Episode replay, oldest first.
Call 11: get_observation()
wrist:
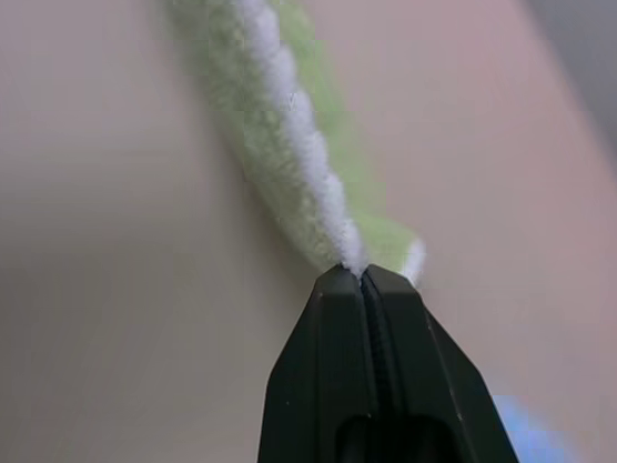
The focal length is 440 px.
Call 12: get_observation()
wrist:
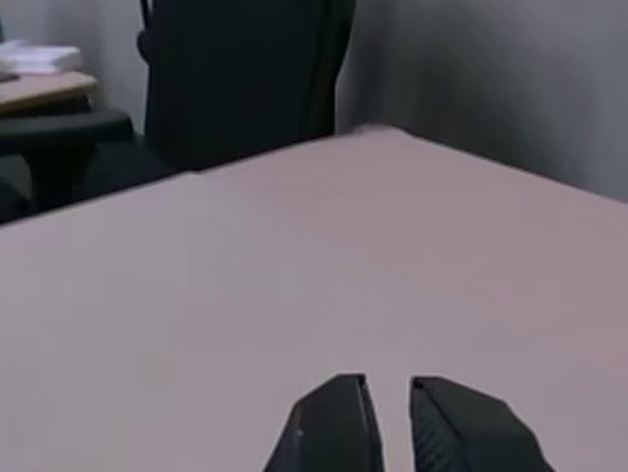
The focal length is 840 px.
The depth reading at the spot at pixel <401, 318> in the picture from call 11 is 2.8 in.
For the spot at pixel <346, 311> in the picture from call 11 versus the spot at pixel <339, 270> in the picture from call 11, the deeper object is the spot at pixel <339, 270> in the picture from call 11.
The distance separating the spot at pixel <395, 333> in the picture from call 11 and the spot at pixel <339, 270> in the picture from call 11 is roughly 1.1 in.
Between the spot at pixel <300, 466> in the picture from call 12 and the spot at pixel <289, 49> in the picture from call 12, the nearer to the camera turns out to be the spot at pixel <300, 466> in the picture from call 12.
